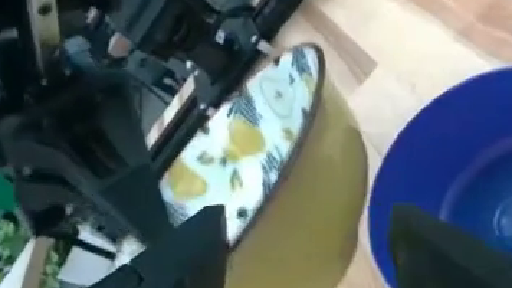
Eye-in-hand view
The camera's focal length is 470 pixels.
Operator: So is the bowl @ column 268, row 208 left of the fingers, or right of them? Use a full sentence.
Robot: To reach the bowl @ column 268, row 208, the hand has to go left.
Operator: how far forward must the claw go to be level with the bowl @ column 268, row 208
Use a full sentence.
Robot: Looking down the gripper's axis, the fingertips are behind the bowl @ column 268, row 208 by 0.030 meters.
